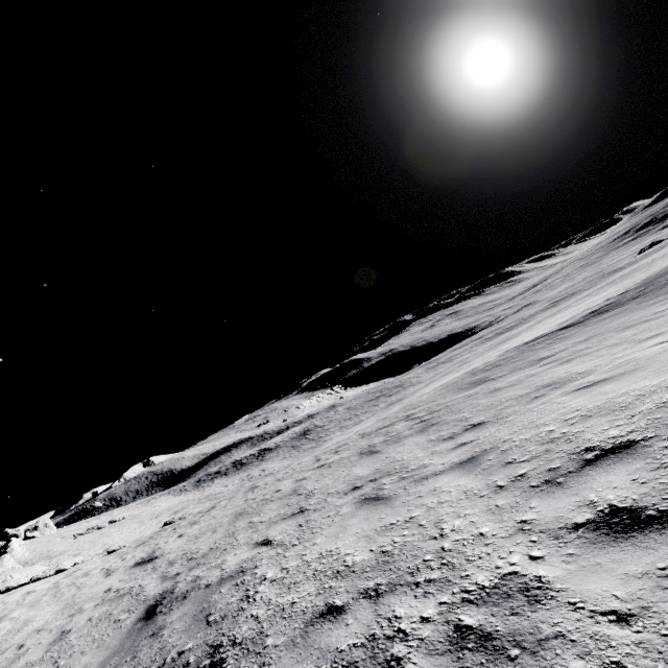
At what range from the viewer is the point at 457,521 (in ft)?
10.8

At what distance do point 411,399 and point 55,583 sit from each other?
68.9ft

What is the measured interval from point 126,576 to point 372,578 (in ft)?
29.2

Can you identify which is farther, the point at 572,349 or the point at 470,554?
the point at 572,349

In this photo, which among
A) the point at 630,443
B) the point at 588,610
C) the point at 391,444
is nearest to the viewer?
the point at 588,610

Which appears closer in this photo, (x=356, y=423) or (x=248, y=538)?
(x=248, y=538)

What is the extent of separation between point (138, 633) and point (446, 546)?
202 inches

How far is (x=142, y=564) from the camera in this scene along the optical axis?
9219 millimetres

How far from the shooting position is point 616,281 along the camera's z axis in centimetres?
2783

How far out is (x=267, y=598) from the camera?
12.0 feet

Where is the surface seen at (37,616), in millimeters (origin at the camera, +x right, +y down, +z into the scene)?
(-7335, 6974, 8250)

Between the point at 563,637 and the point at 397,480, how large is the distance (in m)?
4.52

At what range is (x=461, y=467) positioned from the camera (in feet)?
16.2

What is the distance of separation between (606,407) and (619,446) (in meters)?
1.16

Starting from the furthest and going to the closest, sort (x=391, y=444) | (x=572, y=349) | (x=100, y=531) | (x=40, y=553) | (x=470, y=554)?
(x=100, y=531)
(x=40, y=553)
(x=572, y=349)
(x=391, y=444)
(x=470, y=554)

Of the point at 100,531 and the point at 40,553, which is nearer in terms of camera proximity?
the point at 40,553

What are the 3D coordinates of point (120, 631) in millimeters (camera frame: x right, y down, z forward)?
(-3457, 4827, 5410)

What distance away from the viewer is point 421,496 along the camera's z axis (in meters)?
4.54

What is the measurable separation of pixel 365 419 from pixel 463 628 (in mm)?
40050

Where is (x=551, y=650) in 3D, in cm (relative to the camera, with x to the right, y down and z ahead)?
(102, 148, 156)

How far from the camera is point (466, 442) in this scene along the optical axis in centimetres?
621

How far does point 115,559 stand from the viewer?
12031mm

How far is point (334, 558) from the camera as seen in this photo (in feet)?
12.6
